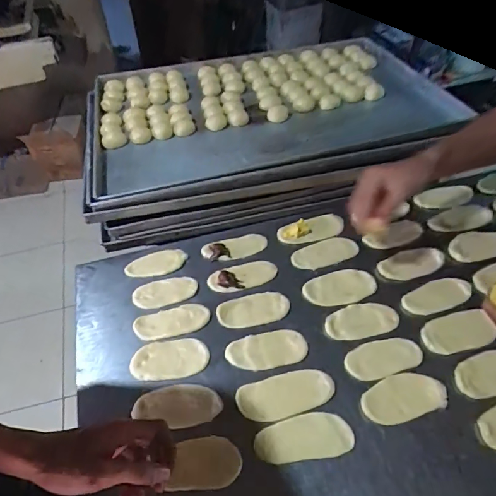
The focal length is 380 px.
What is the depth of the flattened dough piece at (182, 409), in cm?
52.9
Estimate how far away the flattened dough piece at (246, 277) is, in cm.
65.8
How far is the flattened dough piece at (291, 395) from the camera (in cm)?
53.0
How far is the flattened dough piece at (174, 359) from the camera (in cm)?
57.4
